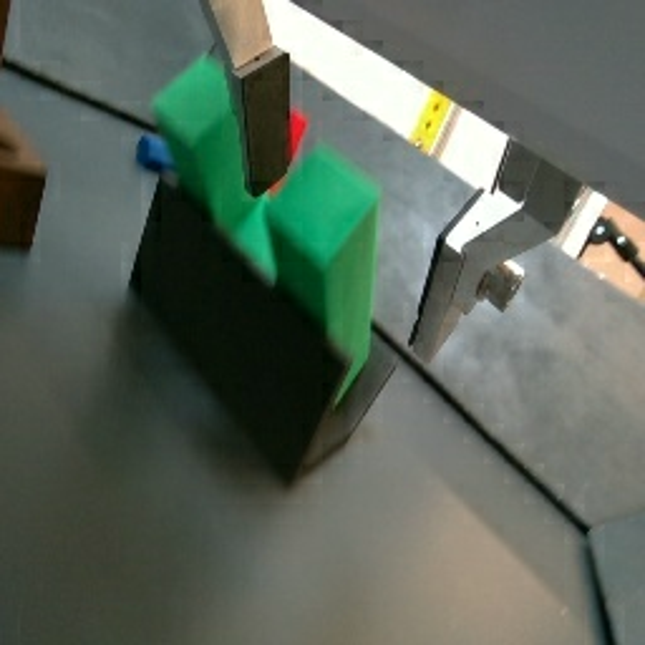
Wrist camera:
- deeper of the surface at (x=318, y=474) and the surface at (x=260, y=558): the surface at (x=318, y=474)
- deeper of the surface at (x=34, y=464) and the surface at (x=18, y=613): the surface at (x=34, y=464)
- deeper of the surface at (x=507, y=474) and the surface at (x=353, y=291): the surface at (x=507, y=474)
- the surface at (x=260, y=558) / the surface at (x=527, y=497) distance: 25 cm
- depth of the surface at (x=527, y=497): 30 cm
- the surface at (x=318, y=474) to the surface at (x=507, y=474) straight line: 20 cm
